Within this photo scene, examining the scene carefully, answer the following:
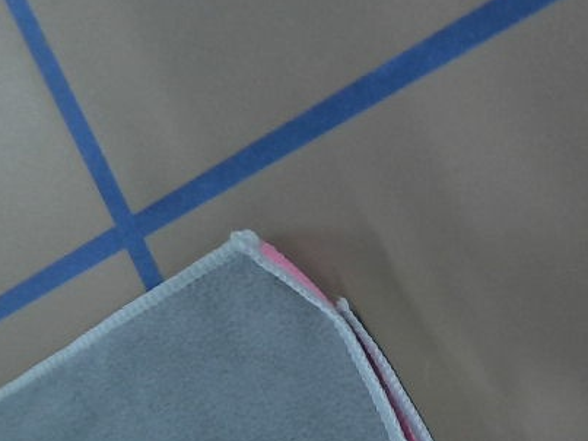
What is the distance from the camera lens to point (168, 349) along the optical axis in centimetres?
27.7

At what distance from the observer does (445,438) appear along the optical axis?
0.229 metres

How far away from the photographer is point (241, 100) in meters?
0.244

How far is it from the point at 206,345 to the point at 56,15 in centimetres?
14.4

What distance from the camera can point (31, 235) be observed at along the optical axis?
30.2 cm

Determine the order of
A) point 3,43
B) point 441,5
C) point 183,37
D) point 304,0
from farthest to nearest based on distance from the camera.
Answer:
1. point 3,43
2. point 183,37
3. point 304,0
4. point 441,5

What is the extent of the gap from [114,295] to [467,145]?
160 mm

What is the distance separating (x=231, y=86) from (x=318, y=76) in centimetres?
3.5

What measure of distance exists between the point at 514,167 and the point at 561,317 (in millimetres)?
49

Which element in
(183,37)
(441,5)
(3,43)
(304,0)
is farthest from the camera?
(3,43)

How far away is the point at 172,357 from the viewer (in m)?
0.276

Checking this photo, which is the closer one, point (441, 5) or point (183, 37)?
point (441, 5)

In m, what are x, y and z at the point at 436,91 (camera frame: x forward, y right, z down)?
(0.211, 0.045, -0.041)

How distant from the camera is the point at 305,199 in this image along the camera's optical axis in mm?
239

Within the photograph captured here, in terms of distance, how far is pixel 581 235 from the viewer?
0.199 m

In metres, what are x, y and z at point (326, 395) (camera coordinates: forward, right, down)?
(0.246, 0.012, 0.064)

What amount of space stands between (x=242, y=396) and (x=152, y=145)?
4.06 inches

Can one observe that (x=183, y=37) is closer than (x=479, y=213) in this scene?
No

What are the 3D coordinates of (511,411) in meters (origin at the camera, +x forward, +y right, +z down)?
(0.217, 0.072, 0.063)

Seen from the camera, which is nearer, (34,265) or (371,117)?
(371,117)

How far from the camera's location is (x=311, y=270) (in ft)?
0.796

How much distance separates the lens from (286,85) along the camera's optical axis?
0.235 metres

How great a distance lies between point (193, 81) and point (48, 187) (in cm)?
8.6
